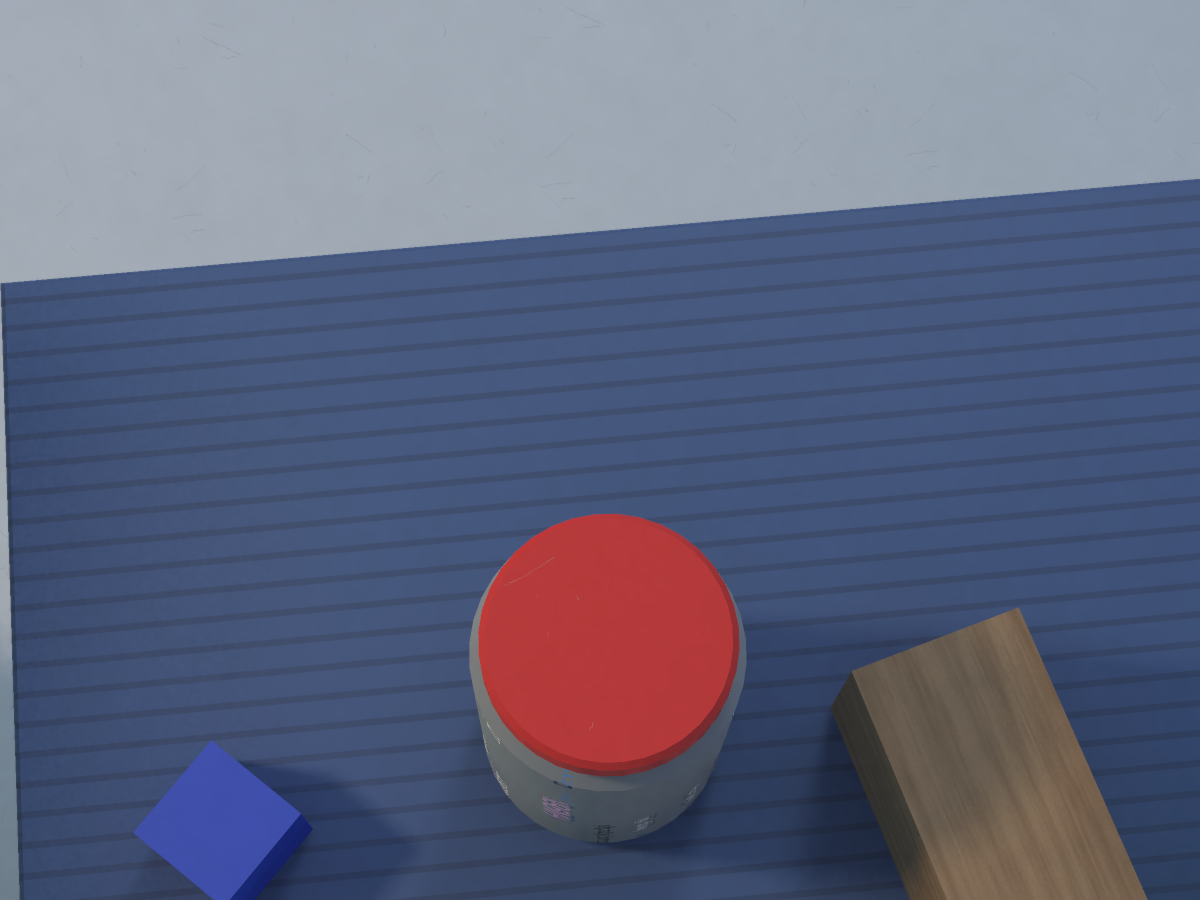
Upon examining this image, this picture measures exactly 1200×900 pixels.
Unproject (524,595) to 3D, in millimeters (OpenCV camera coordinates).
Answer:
(-22, 42, 711)

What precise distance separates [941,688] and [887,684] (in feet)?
0.057

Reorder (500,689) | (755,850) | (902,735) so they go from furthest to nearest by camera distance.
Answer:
(755,850), (902,735), (500,689)

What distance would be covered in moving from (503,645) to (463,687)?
148 mm

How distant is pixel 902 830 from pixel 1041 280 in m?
0.220

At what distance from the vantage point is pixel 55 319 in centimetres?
88.7

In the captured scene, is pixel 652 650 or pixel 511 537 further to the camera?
pixel 511 537

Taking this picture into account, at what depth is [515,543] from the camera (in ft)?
2.839

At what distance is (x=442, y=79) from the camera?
1.608m

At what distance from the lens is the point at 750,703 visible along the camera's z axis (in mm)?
850

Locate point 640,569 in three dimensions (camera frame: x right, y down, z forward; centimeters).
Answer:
(1.2, 3.5, 71.3)

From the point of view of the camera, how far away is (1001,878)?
768 millimetres

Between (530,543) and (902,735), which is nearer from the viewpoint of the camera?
(530,543)

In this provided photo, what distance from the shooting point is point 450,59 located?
5.291ft

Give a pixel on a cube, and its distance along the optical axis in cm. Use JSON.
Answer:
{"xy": [224, 827], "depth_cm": 79.7}

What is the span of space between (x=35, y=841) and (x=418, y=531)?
0.555 feet

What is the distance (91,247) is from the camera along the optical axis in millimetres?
1572

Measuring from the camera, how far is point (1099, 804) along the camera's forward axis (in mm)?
775
